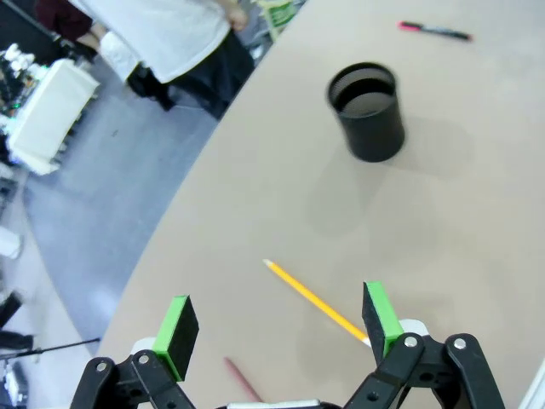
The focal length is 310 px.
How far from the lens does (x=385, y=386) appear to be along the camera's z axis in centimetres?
7.7

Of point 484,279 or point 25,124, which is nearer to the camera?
point 484,279

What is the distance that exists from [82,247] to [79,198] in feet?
1.876

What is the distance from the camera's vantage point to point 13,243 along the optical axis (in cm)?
298.5

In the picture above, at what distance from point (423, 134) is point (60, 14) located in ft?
11.132

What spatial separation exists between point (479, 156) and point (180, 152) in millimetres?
1997

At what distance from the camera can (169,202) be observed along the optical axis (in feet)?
6.399

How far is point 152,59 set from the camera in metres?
0.867

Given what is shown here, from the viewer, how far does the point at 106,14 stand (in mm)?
725

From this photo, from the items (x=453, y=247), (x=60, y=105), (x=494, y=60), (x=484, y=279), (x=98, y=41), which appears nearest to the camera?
(x=484, y=279)

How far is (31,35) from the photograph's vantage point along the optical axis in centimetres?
268.1

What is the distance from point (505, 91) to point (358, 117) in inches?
9.89

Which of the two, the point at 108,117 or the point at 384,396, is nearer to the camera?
the point at 384,396

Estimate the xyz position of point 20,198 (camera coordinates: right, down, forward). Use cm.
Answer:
(-407.7, -17.9, 379.0)

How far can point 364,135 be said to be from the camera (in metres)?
0.338

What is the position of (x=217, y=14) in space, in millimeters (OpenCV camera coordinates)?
(-177, -618, 836)

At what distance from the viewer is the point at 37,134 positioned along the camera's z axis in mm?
2901

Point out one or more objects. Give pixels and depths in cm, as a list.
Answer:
- white shirt (161, 34): 80.1 cm
- reddish-brown pencil (242, 381): 35.7 cm
- yellow pencil (314, 300): 35.8 cm
